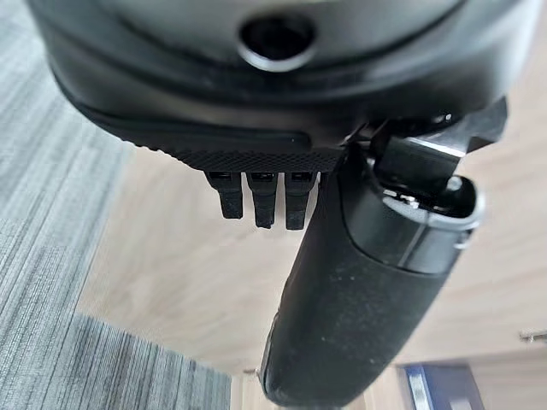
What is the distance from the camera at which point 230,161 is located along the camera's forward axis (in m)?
0.08

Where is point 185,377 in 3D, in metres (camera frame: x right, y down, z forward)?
(-0.234, 0.383, 0.613)

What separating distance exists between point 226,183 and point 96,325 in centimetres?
61.6

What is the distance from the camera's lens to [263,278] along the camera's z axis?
0.958 ft

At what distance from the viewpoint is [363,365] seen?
0.236 feet

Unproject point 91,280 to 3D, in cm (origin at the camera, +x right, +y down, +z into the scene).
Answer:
(-29.9, 10.0, 40.0)

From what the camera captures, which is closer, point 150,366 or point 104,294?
point 104,294

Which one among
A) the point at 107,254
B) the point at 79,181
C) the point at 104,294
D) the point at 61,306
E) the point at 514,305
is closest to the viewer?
the point at 514,305

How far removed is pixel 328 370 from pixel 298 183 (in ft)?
0.25

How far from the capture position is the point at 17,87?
66.7 centimetres

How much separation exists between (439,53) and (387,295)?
4.8cm

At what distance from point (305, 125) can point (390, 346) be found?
0.06 meters

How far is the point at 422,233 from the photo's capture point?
0.05 m

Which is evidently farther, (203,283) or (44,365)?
(44,365)

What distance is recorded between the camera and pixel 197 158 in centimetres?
8.0

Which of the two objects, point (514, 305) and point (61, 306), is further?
point (61, 306)

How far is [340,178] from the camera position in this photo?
0.06 metres

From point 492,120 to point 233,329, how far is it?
0.45 meters

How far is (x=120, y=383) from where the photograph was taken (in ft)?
1.75

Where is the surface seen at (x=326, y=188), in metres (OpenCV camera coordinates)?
(0.011, -0.007, 0.067)

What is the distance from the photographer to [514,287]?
227 mm

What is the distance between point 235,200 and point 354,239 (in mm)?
113

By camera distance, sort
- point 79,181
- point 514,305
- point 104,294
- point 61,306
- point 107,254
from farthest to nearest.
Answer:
point 79,181 > point 61,306 > point 104,294 > point 107,254 > point 514,305
